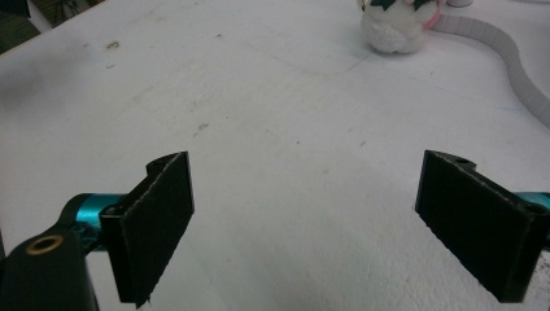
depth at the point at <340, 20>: 29.0 cm
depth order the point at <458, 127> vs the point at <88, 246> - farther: The point at <458, 127>
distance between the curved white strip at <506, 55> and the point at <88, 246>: 27.3 cm
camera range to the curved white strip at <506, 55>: 20.6 cm
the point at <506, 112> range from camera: 18.1 cm
